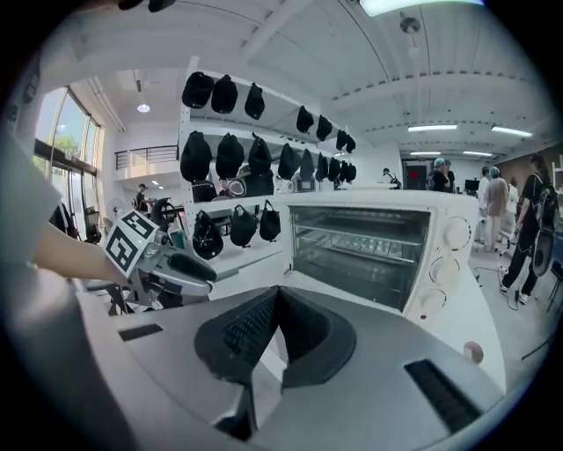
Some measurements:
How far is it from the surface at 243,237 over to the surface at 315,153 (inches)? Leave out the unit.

39.8

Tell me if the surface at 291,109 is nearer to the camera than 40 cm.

No

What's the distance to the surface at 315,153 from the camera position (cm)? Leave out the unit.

116.2

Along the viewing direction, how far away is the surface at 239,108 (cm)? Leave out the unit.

95.5

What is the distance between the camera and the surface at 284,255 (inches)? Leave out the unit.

16.4

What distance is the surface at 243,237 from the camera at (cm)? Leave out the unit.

74.4

